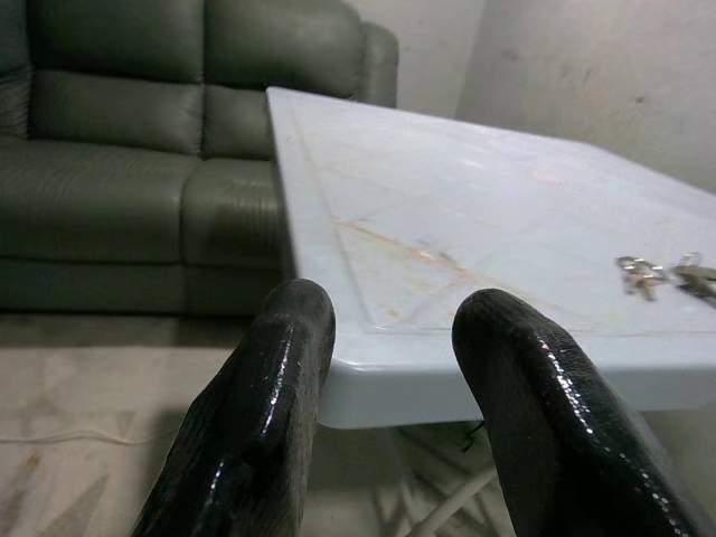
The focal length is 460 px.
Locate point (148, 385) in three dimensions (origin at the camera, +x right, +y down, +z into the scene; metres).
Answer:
(-0.515, 0.284, 1.064)

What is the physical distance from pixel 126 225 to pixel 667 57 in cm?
128.1

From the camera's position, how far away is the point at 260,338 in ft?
0.24

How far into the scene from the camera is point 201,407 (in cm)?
6.2

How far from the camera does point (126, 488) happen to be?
0.85 metres

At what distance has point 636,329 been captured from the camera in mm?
300

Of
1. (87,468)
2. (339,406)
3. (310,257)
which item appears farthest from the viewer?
(87,468)

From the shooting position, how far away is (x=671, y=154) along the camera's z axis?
1.00 meters

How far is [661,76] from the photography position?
103.3 cm

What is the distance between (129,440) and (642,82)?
141.2 cm

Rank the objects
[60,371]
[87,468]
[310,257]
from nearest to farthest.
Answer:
[310,257] → [87,468] → [60,371]

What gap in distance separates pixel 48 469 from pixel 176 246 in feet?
1.69

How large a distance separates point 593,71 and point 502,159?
0.75 metres

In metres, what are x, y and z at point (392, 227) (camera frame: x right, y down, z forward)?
(0.021, -0.031, 0.368)

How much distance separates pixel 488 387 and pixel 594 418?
29mm

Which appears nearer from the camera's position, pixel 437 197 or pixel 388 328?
pixel 388 328

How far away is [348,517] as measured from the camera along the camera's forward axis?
0.87 metres

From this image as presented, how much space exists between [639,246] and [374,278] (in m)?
0.32

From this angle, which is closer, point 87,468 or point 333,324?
point 333,324

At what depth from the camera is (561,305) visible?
0.31 metres

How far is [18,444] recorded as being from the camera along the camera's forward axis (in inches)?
34.69

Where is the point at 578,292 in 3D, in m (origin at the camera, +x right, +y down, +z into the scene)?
(0.157, 0.020, 0.334)

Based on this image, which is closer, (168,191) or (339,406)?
(339,406)
